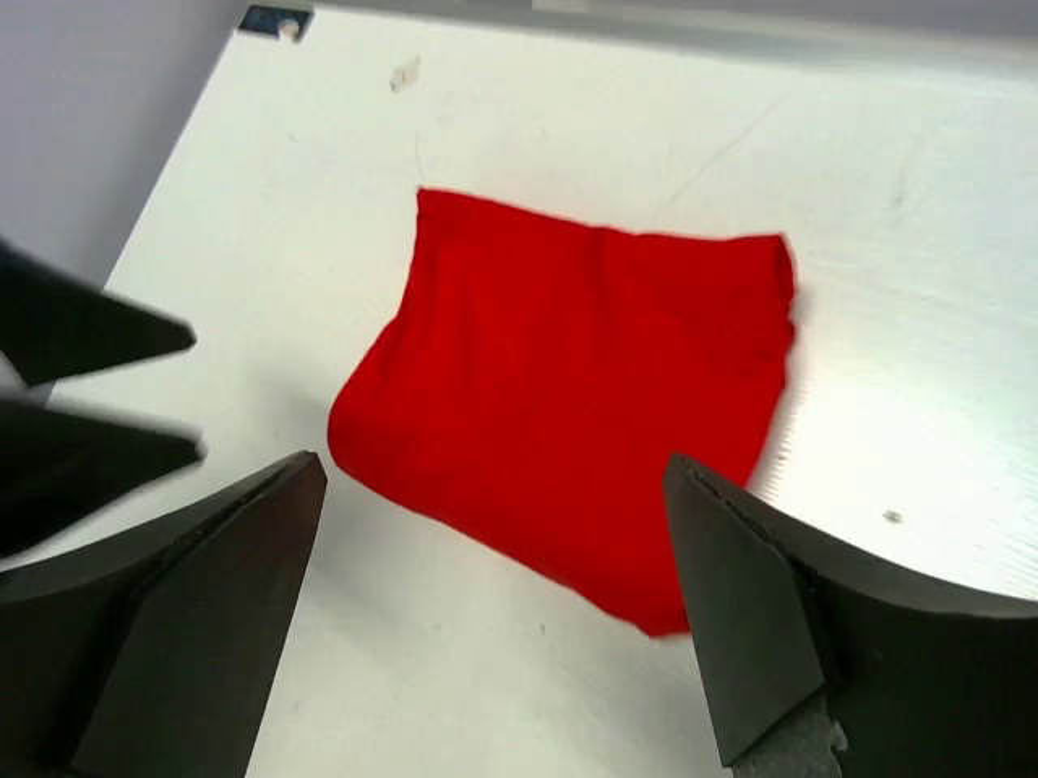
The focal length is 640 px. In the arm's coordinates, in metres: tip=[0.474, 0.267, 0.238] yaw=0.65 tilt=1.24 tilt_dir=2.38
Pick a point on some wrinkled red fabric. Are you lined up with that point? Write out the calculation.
Wrinkled red fabric: pixel (557, 355)
Where the gripper would land if lowered vertically: (687, 545)
Error right in the picture ≈ -0.062 m
Error up in the picture ≈ 0.107 m
Picture right, in the arm's axes = (cos(yaw), sin(yaw)) = (cos(0.65), sin(0.65)) = (0.796, 0.605)
Picture up, in the arm's axes = (-sin(yaw), cos(yaw)) = (-0.605, 0.796)
Move = error right · picture right + error up · picture up = -0.062 · (0.796, 0.605) + 0.107 · (-0.605, 0.796) = (-0.114, 0.048) m
New position = tip + move = (0.474, 0.267) + (-0.114, 0.048) = (0.360, 0.315) m
Distance to move = √((-0.114)² + 0.048²) = 0.124 m
Lined up (within 0.02 m)? 0.124 ≥ 0.02, so no
